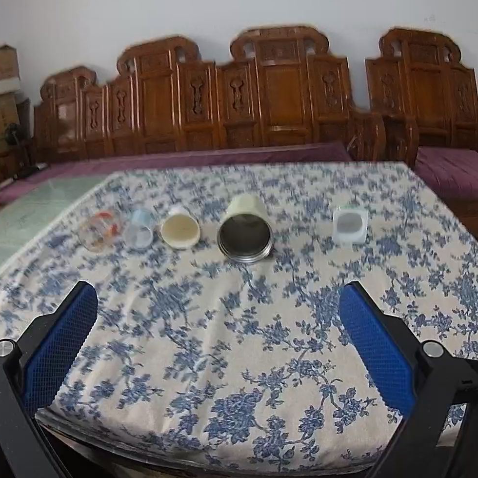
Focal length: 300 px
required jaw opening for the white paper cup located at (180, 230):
2.9 inches
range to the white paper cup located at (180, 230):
21.6 inches
